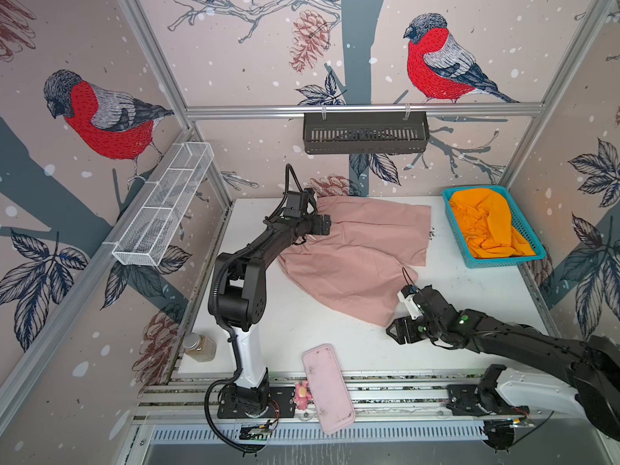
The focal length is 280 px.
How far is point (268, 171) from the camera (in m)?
1.16
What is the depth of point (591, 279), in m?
0.78
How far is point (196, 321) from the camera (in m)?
0.90
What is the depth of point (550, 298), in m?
0.94
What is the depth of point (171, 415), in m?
0.73
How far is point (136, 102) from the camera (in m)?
0.77
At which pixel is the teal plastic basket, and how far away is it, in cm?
(489, 229), 101.9 cm
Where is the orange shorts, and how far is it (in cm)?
(484, 215), 105.4 cm
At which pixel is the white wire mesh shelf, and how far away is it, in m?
(143, 242), 0.706 m
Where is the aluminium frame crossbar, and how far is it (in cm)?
(537, 111), 93.7 cm
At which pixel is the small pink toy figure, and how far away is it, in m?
(302, 396), 0.731 m
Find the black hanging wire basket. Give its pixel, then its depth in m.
(324, 133), 0.952 m
